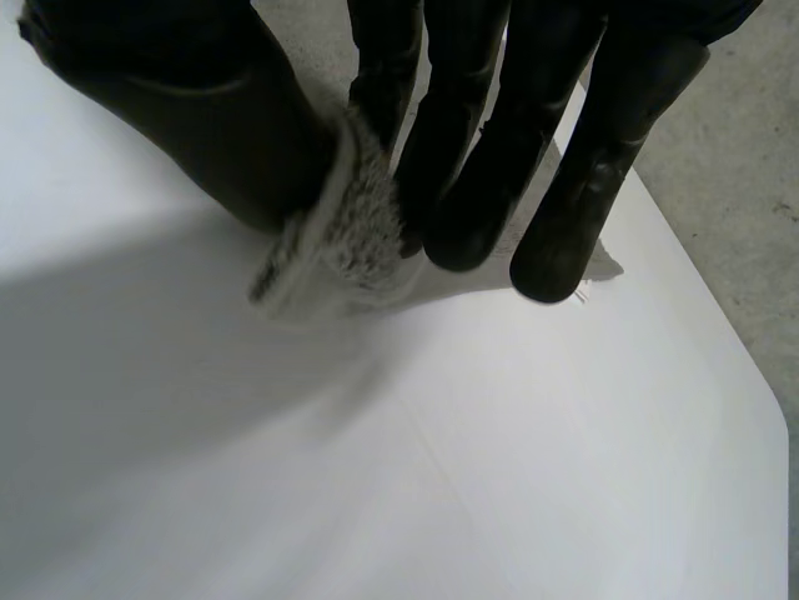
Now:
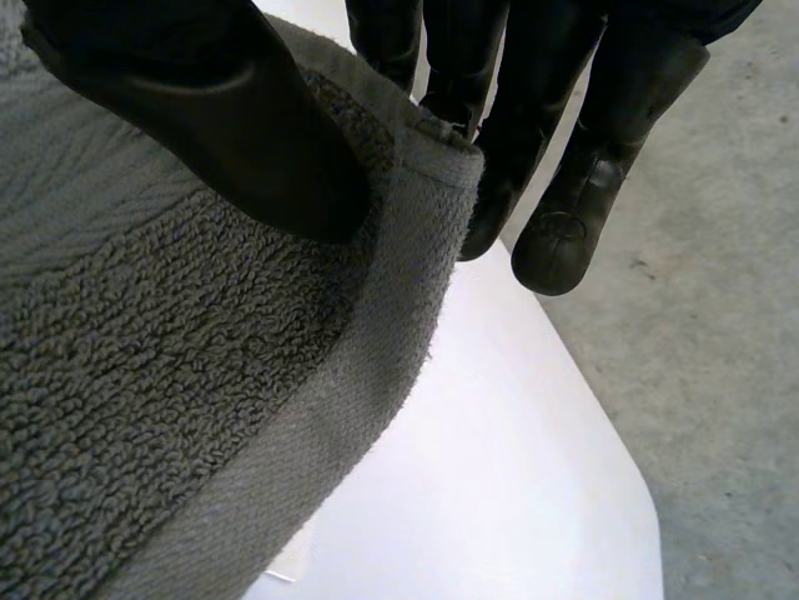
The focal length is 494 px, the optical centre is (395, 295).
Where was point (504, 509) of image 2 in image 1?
[661, 388]
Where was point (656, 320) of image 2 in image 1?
[797, 258]
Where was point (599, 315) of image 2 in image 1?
[740, 254]
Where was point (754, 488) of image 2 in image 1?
out of view
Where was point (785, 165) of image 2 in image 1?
out of view
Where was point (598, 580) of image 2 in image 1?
[730, 453]
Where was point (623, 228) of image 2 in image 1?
[769, 175]
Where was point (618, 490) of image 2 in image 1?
[750, 400]
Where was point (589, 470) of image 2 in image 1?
[725, 379]
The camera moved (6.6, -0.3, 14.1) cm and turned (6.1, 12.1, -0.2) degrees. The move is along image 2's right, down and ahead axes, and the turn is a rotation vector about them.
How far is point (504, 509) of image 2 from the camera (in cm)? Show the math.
Same point in image 1: (661, 388)
Lens distortion: small
With the camera's turn undone = (661, 388) rotated by (-6.1, -12.1, 0.2) degrees = (543, 434)
Shift in y = 434 - 509 = -75 px
Pixels from centre = 434 - 295 = 139 px
Depth = (focal length · move down - pixels from centre · move ahead) / shift = (494 · (-0.3) - 139 · 14.1) / (-75) = (-148.2 - 1959.9) / (-75) = -2108.1 / (-75) = 28.1 cm
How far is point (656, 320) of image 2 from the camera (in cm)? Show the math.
Same point in image 1: (797, 258)
Lens distortion: small
With the camera's turn undone = (797, 258) rotated by (-6.1, -12.1, 0.2) degrees = (647, 313)
Shift in x = 647 - 656 = -9 px, too small to triangulate
Depth by eye ≈ 49.2 cm
